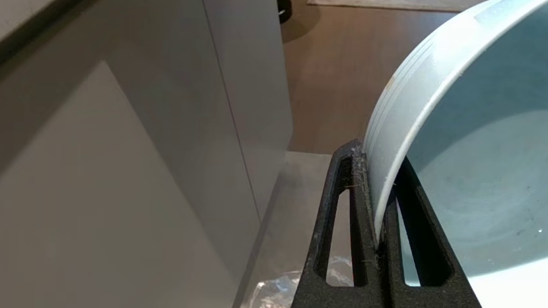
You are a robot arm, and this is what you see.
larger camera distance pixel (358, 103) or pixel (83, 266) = pixel (358, 103)
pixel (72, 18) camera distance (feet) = 1.4
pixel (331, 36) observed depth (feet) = 5.9
